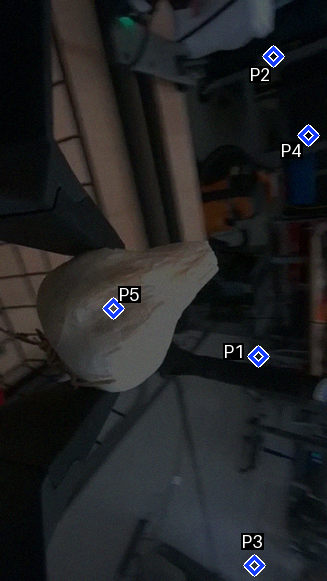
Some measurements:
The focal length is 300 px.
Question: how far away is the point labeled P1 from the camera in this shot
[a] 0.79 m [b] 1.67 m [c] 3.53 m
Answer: c

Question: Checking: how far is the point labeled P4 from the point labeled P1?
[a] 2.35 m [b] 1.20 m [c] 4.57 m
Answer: a

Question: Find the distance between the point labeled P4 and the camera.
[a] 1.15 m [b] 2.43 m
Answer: b

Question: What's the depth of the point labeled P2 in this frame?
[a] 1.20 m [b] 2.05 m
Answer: b

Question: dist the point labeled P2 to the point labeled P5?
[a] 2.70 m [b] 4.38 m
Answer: a

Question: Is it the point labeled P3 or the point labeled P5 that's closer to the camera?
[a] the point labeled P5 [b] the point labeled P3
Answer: a

